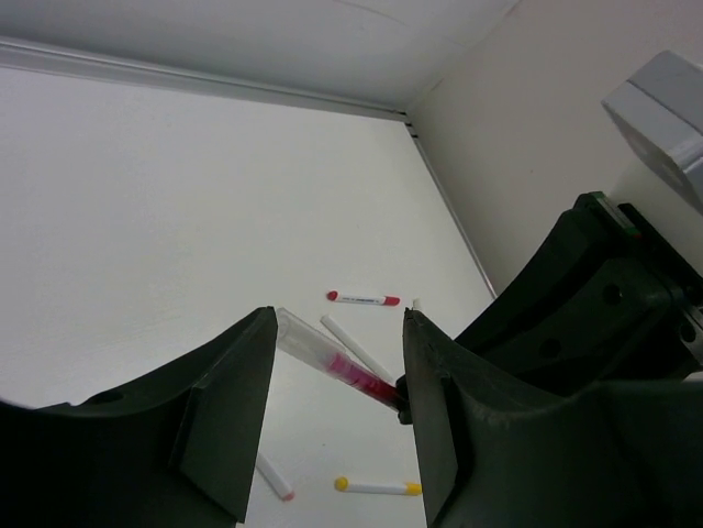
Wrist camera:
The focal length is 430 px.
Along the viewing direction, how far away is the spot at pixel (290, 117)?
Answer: about 26.0 inches
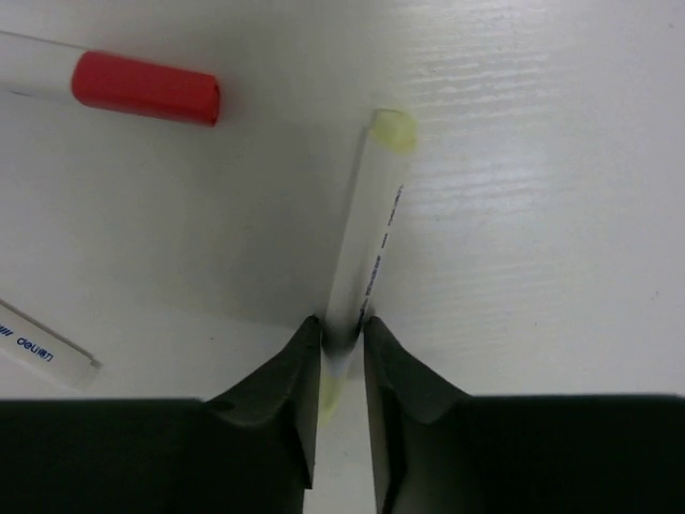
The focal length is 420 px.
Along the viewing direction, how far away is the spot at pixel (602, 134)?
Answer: about 4.4 inches
